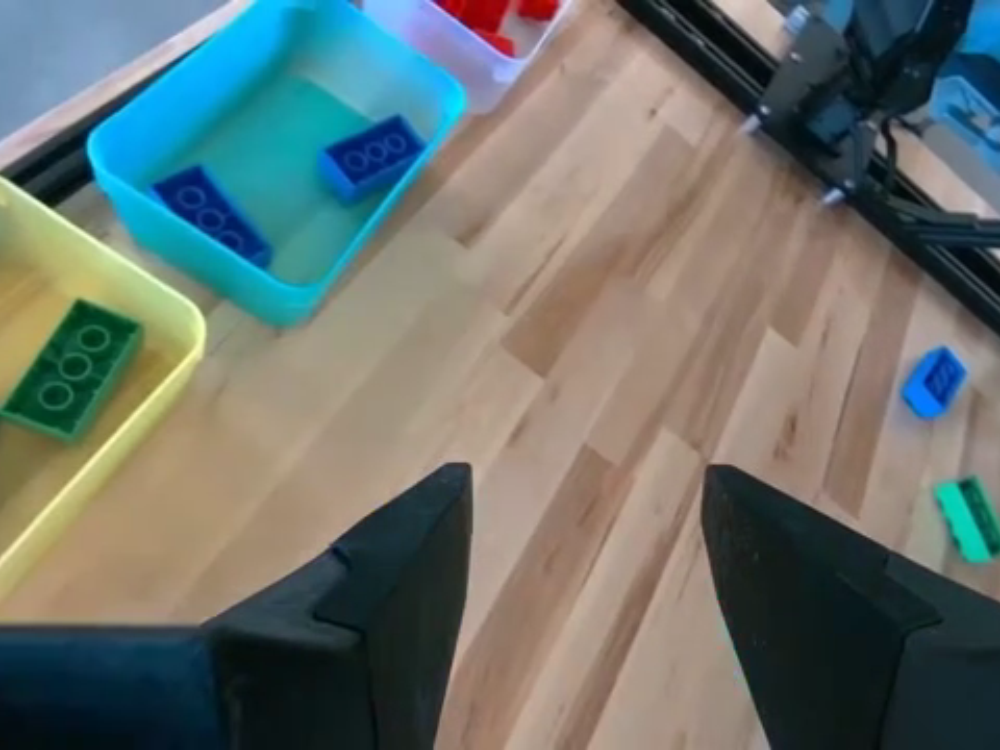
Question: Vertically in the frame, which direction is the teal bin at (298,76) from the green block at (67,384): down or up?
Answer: Up

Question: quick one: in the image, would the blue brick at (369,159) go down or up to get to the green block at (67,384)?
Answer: Down

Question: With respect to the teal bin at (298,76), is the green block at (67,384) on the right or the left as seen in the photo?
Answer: Left

